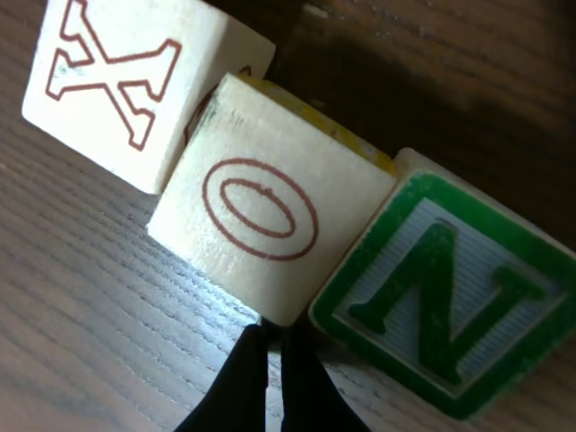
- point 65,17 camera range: 58 millimetres.
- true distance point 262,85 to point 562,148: 57 millimetres.
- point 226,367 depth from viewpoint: 70 millimetres.
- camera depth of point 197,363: 106 millimetres.
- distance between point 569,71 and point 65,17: 86 millimetres.
